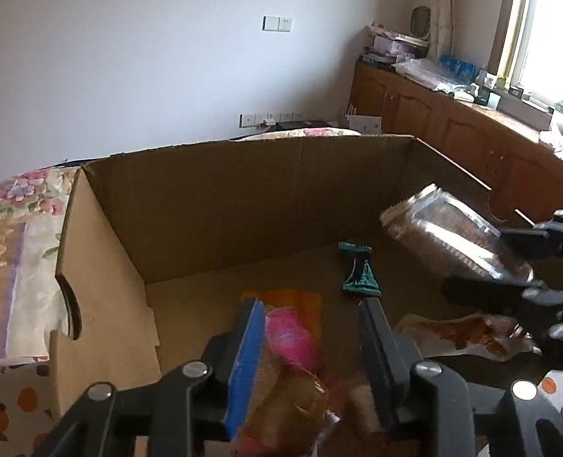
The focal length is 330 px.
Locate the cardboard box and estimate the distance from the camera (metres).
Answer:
(219,211), 0.264 metres

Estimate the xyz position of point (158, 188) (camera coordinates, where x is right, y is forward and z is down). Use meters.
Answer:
(-0.092, 0.230, -0.030)

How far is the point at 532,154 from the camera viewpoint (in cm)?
102.2

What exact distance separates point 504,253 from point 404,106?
68.98 inches

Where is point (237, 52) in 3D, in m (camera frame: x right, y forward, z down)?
(-0.266, 1.622, -0.976)

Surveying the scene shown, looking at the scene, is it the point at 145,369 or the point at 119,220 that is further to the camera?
the point at 119,220

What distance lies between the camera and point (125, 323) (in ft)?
0.604

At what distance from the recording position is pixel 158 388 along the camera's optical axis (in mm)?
68

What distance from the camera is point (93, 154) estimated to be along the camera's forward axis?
1.604 m

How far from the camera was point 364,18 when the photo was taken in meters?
1.741

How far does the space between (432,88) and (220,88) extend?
1162mm

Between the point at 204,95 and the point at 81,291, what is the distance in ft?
5.860

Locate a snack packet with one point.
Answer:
[461,333]

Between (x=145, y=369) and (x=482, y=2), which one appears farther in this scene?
(x=482, y=2)

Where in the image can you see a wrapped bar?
[358,271]

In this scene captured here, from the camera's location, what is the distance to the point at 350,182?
0.303m

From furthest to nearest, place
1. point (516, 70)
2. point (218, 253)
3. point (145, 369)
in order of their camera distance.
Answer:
point (516, 70)
point (218, 253)
point (145, 369)

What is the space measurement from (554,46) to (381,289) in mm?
1949

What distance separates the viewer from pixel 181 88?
1.622 metres

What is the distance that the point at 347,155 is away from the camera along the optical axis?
283 millimetres
